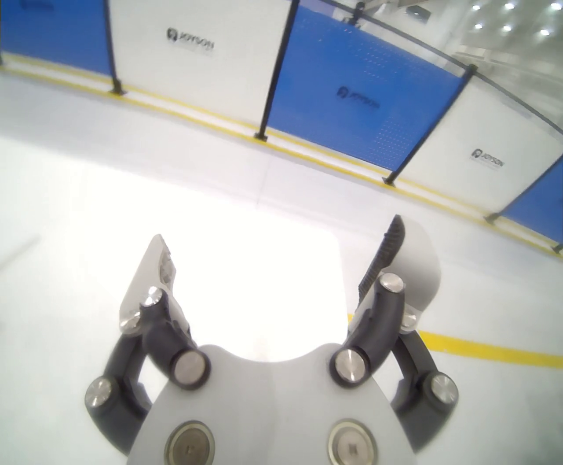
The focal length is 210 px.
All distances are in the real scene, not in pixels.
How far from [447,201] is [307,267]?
8.867ft

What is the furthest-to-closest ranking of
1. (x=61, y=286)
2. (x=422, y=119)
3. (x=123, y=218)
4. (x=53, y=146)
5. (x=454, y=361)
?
(x=422, y=119) > (x=53, y=146) > (x=454, y=361) > (x=123, y=218) > (x=61, y=286)

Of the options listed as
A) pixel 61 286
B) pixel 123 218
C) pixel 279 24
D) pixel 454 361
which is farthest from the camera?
pixel 279 24

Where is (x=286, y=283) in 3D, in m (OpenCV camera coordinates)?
(0.019, 0.109, 0.383)

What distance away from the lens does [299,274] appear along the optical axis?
0.40 m

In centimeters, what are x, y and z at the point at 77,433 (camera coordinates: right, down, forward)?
(-20.4, 21.7, 18.9)

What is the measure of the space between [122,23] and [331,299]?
2.58 metres

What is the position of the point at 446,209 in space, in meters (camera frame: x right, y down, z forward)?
(1.788, -0.143, 2.122)

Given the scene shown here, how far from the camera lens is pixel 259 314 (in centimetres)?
33.3

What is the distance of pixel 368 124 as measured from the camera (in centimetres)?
193.6

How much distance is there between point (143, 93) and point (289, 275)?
248.8 centimetres

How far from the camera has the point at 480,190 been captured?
7.354 ft

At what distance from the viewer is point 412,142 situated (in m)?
1.99

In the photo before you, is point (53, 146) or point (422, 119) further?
point (422, 119)

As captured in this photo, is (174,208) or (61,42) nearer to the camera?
(174,208)

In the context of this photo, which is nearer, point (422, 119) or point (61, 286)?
point (61, 286)

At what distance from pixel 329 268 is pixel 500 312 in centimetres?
183.3

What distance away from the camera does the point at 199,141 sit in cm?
175.1

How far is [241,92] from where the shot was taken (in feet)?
6.20

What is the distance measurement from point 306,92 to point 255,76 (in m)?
0.46

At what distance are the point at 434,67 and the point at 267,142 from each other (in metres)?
1.50

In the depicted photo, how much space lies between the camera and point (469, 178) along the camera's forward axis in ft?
7.08

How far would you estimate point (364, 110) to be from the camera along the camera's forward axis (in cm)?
185.6
